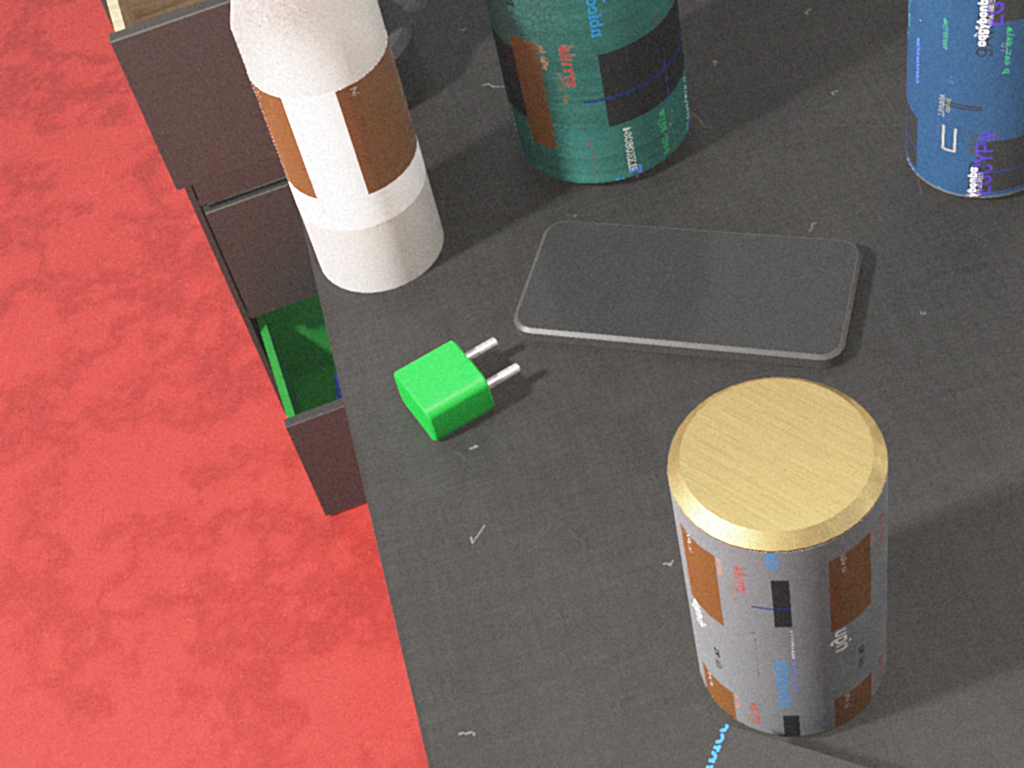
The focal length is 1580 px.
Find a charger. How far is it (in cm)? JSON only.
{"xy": [449, 387], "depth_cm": 65.3}
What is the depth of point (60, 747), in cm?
154.6
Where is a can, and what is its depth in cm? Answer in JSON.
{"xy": [784, 551], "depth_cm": 46.0}
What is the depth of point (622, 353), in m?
0.677
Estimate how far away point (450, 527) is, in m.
0.633
